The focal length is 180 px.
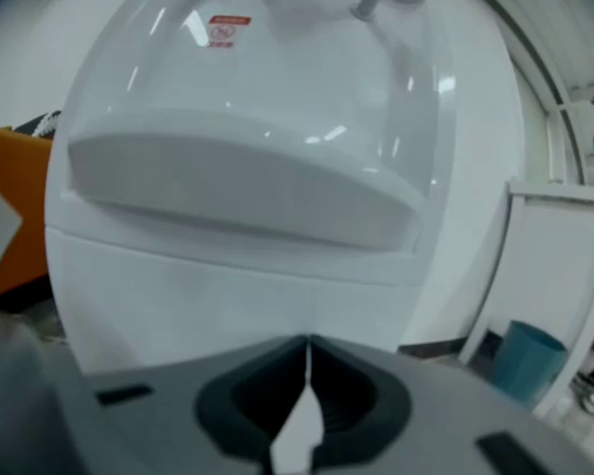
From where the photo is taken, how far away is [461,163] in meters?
0.41

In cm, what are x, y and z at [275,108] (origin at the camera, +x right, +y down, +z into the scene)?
(-1.5, -8.8, 10.7)

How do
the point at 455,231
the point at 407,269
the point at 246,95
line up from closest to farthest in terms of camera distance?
the point at 246,95, the point at 407,269, the point at 455,231

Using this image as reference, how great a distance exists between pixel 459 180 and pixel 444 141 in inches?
19.79

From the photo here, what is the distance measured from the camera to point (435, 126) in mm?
107

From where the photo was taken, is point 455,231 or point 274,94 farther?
point 455,231

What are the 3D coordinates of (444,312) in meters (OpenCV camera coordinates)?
(0.539, 0.268, 0.489)

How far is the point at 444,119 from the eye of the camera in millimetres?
105

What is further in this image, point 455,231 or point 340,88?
point 455,231

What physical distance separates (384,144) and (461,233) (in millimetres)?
565

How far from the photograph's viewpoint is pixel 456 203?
0.42m

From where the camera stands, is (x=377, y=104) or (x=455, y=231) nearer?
(x=377, y=104)

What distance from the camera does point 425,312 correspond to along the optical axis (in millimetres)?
476

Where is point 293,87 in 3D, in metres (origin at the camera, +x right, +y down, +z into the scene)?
(-0.004, -0.107, 0.107)

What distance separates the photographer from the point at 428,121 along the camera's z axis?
0.11 metres

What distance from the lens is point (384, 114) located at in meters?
0.12

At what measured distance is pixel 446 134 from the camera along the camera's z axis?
0.352ft

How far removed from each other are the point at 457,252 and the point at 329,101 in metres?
0.63

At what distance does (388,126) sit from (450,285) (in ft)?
2.06

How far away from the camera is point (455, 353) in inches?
21.29

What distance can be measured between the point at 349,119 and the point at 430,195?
0.293 feet

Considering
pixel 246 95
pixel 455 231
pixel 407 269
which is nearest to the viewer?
pixel 246 95

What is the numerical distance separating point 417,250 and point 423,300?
500mm
